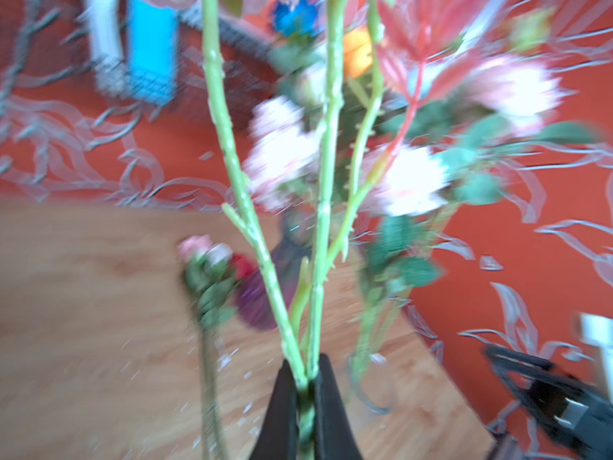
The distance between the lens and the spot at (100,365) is 35.5 cm.
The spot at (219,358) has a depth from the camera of 43.9 cm.
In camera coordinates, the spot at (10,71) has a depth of 36.9 cm.
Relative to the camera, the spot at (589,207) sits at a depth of 54.8 cm.
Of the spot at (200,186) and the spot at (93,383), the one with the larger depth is the spot at (200,186).
